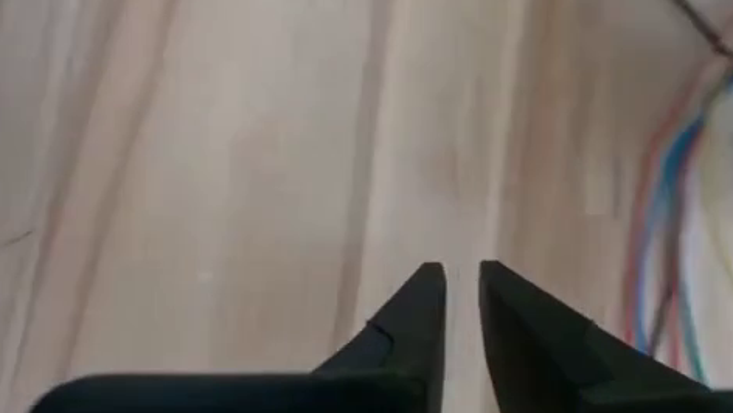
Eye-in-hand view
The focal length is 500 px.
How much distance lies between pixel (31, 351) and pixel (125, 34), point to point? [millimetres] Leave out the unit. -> 88
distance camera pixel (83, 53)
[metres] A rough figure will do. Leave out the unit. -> 0.14
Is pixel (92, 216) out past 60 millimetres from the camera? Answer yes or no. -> yes
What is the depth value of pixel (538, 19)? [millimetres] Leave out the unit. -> 184
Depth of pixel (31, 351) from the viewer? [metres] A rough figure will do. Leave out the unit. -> 0.14
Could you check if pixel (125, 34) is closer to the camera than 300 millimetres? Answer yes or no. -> yes
